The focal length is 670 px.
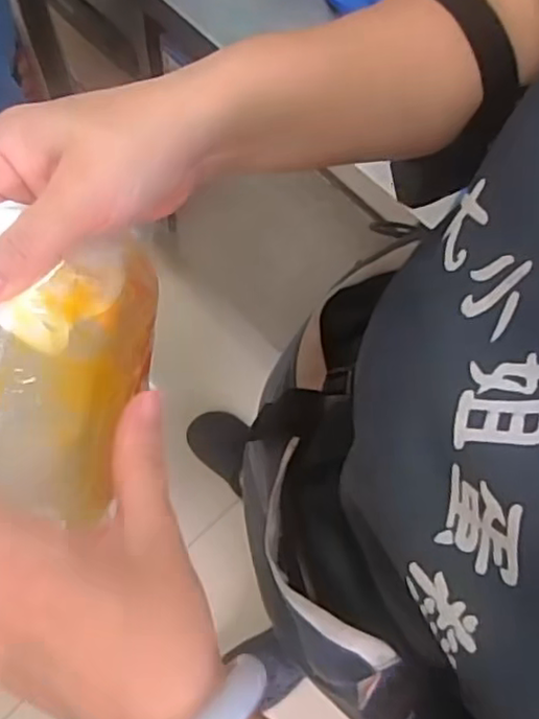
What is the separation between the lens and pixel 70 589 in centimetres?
21.1

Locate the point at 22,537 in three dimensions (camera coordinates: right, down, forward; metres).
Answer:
(-0.081, 0.057, 0.211)

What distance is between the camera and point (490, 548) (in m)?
0.24

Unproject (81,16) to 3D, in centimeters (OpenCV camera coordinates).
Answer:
(-26.7, -48.2, 90.0)

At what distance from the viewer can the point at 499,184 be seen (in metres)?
0.28

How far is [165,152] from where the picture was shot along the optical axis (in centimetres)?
24.9

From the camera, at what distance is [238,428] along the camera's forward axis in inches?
51.18

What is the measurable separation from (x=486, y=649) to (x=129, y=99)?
238 mm

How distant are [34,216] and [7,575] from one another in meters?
0.12

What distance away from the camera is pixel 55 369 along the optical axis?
0.26 meters

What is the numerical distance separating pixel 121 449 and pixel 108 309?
0.194ft

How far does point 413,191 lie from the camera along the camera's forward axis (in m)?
0.41

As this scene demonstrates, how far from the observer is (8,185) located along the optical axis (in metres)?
0.25

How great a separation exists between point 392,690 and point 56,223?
228 mm

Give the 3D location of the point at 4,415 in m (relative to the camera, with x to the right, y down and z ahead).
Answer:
(-0.104, 0.021, 0.251)

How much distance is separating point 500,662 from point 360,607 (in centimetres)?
16.8

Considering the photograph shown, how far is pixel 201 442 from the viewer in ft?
4.37
